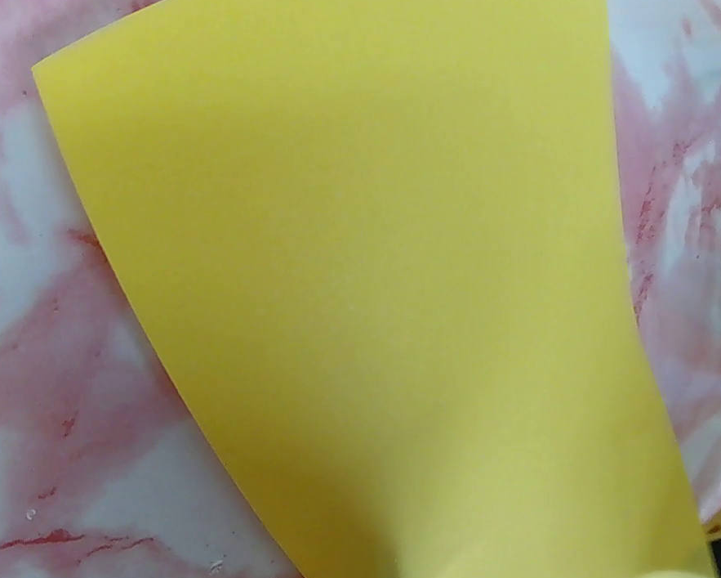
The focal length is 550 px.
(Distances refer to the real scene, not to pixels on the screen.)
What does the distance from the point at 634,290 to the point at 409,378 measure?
0.071 meters

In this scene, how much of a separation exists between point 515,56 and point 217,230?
0.212 feet

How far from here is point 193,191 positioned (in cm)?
6.5

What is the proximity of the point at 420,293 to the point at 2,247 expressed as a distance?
0.200 ft

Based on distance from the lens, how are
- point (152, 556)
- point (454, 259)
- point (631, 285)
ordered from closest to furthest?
point (152, 556) → point (454, 259) → point (631, 285)

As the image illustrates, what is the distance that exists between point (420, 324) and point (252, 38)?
1.97 inches

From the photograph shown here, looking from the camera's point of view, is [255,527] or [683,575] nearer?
[255,527]

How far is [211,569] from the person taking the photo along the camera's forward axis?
0.069m

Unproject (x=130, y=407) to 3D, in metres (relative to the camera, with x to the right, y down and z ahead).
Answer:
(-0.029, 0.014, 0.063)

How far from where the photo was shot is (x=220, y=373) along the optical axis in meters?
0.069

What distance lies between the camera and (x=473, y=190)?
0.297ft

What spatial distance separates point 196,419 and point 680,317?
135 mm

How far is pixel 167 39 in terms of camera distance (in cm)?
6.0

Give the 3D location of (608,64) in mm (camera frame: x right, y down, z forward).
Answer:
(57, -54, 112)

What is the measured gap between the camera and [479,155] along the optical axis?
91 mm

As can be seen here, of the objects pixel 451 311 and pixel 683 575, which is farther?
pixel 683 575

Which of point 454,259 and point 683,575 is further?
point 683,575

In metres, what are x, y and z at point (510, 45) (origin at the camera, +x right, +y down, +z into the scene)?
(0.027, -0.046, 0.093)

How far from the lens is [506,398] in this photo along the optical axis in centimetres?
10.0

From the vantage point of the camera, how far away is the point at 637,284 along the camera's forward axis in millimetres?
123

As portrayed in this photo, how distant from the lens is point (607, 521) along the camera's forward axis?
0.131 meters

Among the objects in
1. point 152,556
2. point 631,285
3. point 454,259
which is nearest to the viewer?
point 152,556

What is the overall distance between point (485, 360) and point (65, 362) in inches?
2.71
